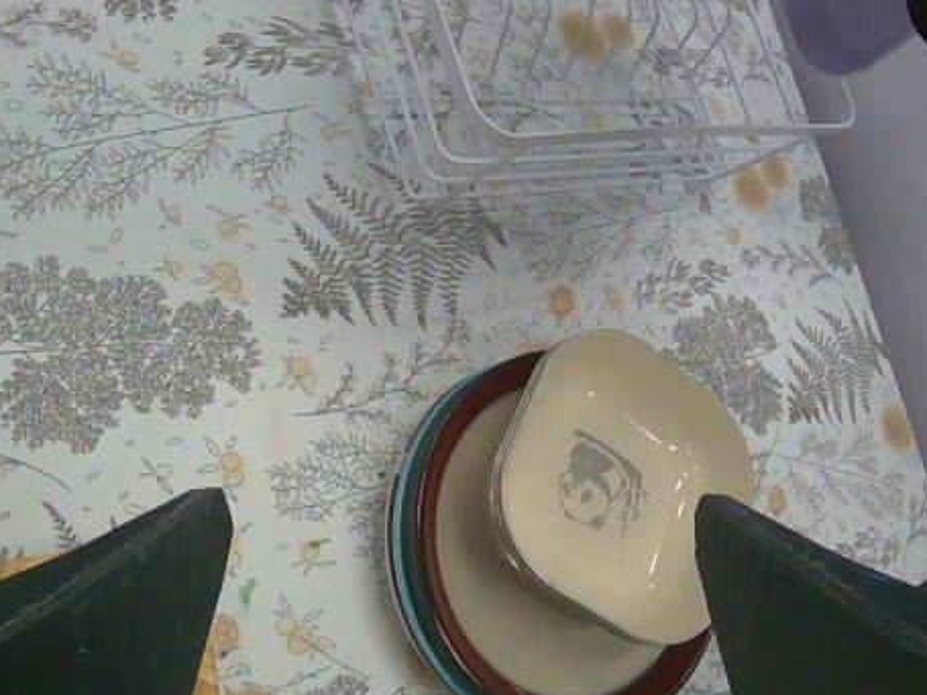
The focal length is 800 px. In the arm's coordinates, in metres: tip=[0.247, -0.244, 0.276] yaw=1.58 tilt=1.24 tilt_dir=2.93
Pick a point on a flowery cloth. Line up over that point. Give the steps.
Flowery cloth: at (127, 284)
Going straight down, the gripper lands at: (159, 596)
Gap right in the picture ~ -0.033 m
Gap up in the picture ~ 0.141 m
Picture right, in the arm's axes = (cos(yaw), sin(yaw)) = (cos(1.58), sin(1.58)) = (-0.009, 1.000)
Picture up, in the arm's axes = (-sin(yaw), cos(yaw)) = (-1.000, -0.009)
Move = gap right * picture right + gap up * picture up = -0.033 * (-0.009, 1.000) + 0.141 * (-1.000, -0.009) = (-0.141, -0.034) m
New position = tip + move = (0.247, -0.244) + (-0.141, -0.034) = (0.106, -0.278) m
Length of the move = sqrt((-0.141)**2 + (-0.034)**2) = 0.145 m
Already lined up (within 0.02 m)? 0.145 >= 0.02, so no
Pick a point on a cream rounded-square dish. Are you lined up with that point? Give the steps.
Cream rounded-square dish: at (616, 443)
Going straight down, the gripper lands at: (159, 596)
Gap right in the picture ~ 0.221 m
Gap up in the picture ~ 0.090 m
Picture right, in the arm's axes = (cos(yaw), sin(yaw)) = (cos(1.58), sin(1.58)) = (-0.009, 1.000)
Picture up, in the arm's axes = (-sin(yaw), cos(yaw)) = (-1.000, -0.009)
Move = gap right * picture right + gap up * picture up = 0.221 * (-0.009, 1.000) + 0.090 * (-1.000, -0.009) = (-0.092, 0.220) m
New position = tip + move = (0.247, -0.244) + (-0.092, 0.220) = (0.155, -0.024) m
Length of the move = sqrt((-0.092)**2 + 0.220**2) = 0.238 m
Lined up (within 0.02 m)? 0.238 >= 0.02, so no
